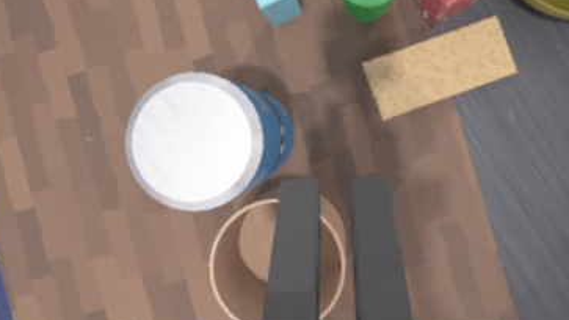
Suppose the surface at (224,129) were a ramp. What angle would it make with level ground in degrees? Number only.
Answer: 0
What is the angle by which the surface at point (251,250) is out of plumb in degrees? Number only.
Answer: 90
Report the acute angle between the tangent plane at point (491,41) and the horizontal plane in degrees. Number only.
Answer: 0
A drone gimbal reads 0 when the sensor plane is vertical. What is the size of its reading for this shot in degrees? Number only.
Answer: 83
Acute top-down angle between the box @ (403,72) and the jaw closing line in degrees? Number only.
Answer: 19
